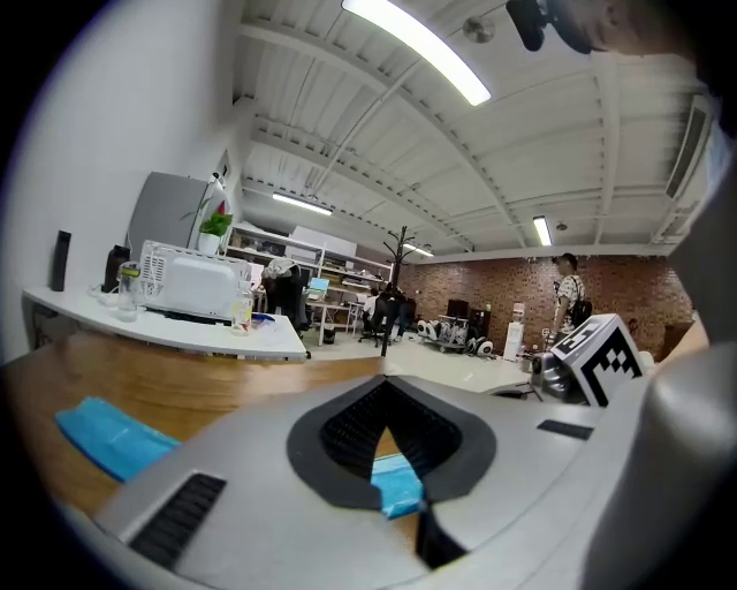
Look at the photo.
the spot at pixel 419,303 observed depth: 5.25 meters
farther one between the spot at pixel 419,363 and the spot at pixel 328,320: the spot at pixel 328,320
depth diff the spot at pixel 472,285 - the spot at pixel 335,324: 0.70 meters
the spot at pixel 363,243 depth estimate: 4.31 meters
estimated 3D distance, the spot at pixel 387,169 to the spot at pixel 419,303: 3.84 meters
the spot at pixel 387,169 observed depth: 2.31 meters
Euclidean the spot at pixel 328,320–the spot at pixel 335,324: 0.17 meters
